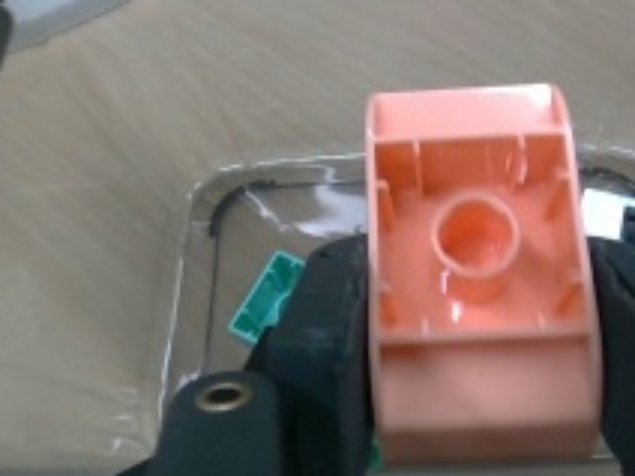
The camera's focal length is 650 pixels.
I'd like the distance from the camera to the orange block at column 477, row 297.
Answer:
It's about 0.092 metres away.
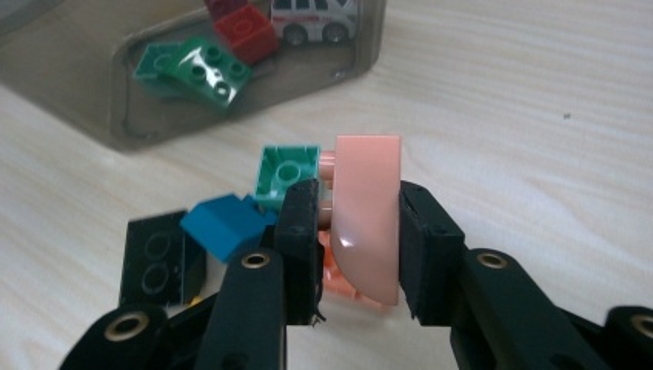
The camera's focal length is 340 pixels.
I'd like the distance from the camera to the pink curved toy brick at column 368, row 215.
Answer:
It's about 0.104 metres away.
